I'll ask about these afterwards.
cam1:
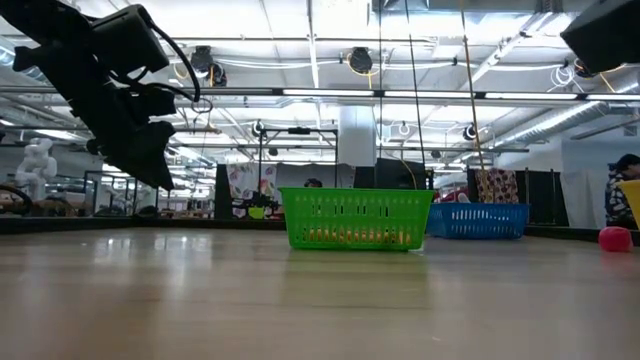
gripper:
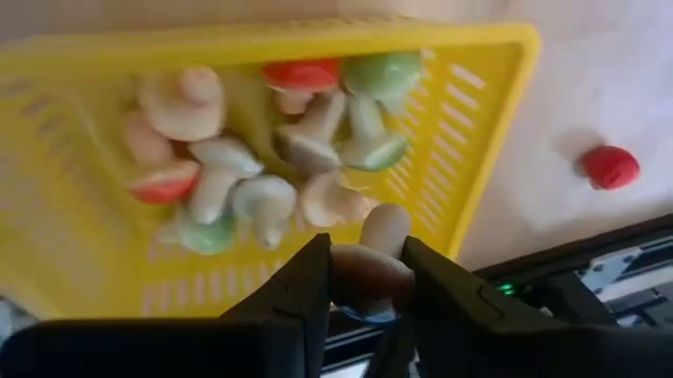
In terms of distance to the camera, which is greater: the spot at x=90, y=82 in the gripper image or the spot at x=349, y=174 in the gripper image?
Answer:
spot at x=349, y=174 in the gripper image
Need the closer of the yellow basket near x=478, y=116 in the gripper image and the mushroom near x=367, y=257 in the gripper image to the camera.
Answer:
mushroom
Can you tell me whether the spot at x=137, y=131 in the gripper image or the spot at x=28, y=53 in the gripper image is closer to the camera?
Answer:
spot at x=28, y=53 in the gripper image
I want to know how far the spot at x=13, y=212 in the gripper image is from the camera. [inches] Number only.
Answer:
3.8
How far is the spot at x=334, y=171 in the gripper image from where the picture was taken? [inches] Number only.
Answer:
5.8
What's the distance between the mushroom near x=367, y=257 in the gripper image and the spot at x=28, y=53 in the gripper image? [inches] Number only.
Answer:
3.3
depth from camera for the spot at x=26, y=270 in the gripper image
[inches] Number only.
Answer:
3.9
